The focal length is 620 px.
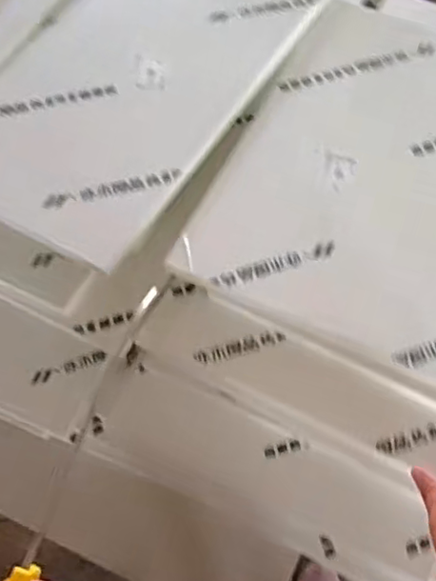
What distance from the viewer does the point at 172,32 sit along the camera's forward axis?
896 mm

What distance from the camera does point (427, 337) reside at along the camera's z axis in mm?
663

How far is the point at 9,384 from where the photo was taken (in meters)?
0.871

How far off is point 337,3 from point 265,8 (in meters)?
0.113

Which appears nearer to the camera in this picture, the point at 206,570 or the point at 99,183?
the point at 99,183

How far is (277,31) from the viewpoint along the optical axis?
894mm

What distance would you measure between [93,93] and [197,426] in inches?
19.26

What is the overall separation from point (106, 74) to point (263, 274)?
0.369 metres

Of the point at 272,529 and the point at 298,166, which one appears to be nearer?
the point at 298,166

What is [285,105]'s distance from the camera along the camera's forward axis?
855 mm

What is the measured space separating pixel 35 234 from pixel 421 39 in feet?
1.977

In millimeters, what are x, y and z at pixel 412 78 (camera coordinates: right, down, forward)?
(274, -297, 847)

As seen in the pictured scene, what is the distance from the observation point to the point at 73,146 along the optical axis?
32.41 inches

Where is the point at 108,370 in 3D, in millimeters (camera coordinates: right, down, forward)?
(-145, 109, 851)

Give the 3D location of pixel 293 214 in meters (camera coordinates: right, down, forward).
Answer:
(0.096, -0.094, 0.768)

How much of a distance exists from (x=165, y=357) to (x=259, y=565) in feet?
1.246

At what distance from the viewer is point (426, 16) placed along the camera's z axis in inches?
36.64

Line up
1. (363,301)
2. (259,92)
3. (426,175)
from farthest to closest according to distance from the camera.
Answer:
1. (259,92)
2. (426,175)
3. (363,301)

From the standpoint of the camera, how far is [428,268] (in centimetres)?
70.4

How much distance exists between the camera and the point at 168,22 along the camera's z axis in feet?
2.964

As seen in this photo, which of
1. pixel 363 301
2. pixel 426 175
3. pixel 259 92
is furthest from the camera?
pixel 259 92

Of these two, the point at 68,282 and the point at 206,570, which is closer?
the point at 68,282

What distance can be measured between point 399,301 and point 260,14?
0.490 m
